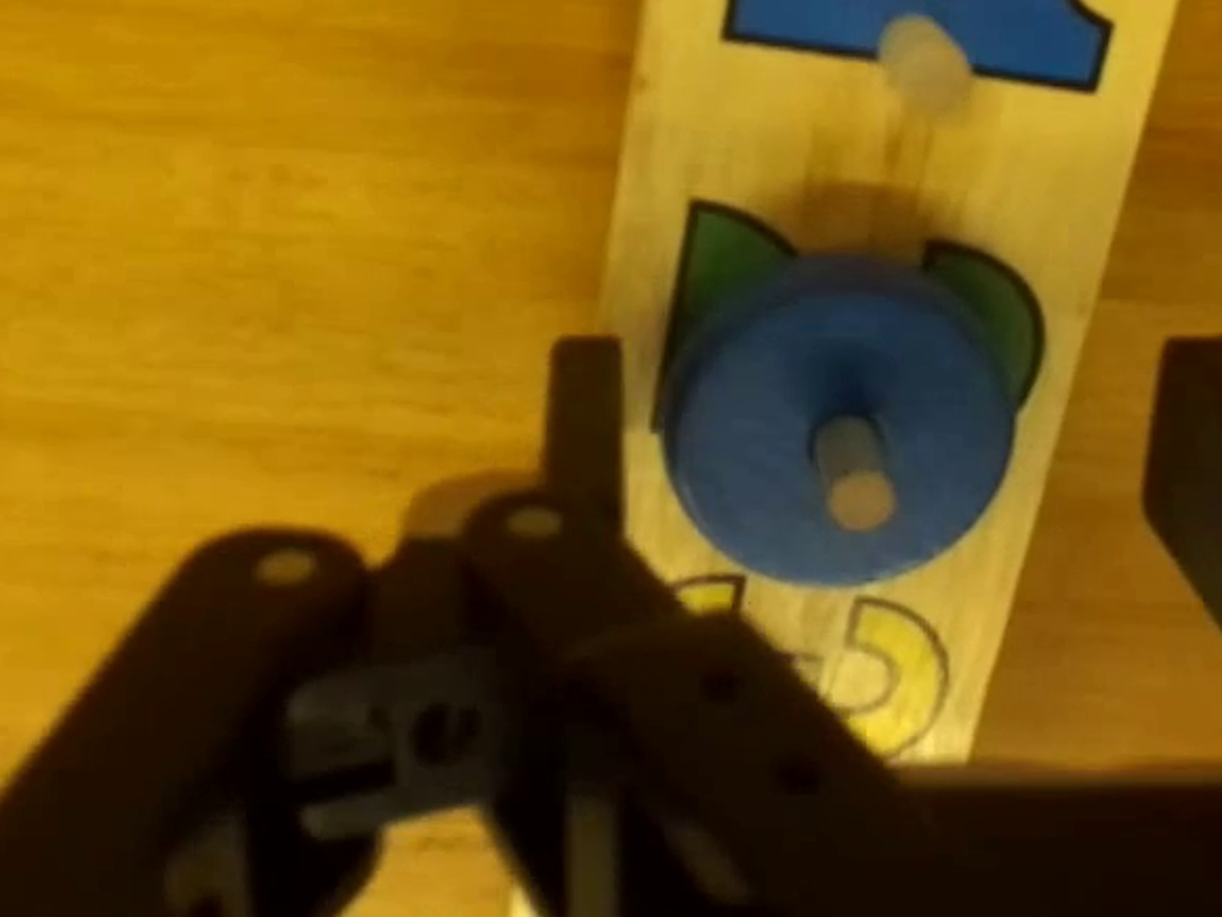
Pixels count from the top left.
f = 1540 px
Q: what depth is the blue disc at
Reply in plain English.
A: That's 160 mm.
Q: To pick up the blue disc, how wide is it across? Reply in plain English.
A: Best guess: 37 mm.
